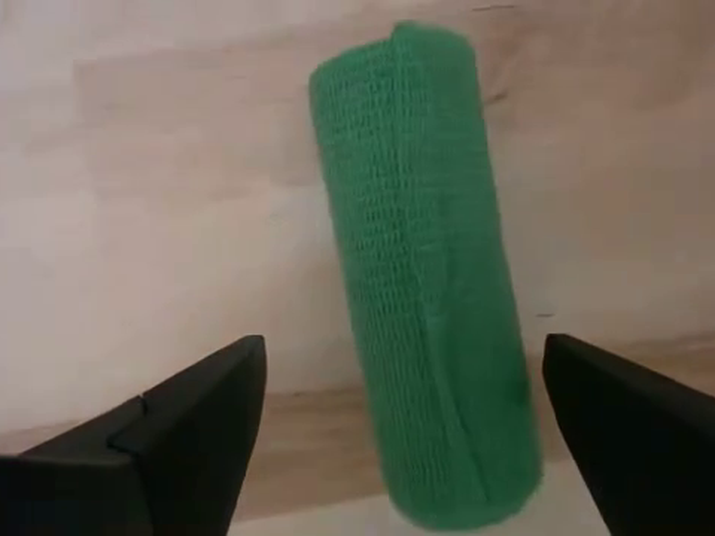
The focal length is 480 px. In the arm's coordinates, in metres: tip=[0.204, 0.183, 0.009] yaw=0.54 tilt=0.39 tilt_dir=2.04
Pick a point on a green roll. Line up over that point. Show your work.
Green roll: pixel (428, 268)
Going straight down, the gripper lands at: (412, 356)
Offset right in the image ≈ 0.002 m
Offset up in the image ≈ 0.020 m
Image right, in the arm's axes = (cos(yaw), sin(yaw)) = (cos(0.54), sin(0.54)) = (0.858, 0.514)
Image up, in the arm's axes = (-sin(yaw), cos(yaw)) = (-0.514, 0.858)
Move = offset right × image right + offset up × image up = 0.002 × (0.858, 0.514) + 0.020 × (-0.514, 0.858) = (-0.009, 0.018) m
New position = tip + move = (0.204, 0.183) + (-0.009, 0.018) = (0.195, 0.201) m
Length of the move = √((-0.009)² + 0.018²) = 0.02012 m
Lined up before moving (within 0.02 m)? 0.02012 ≥ 0.02, so no
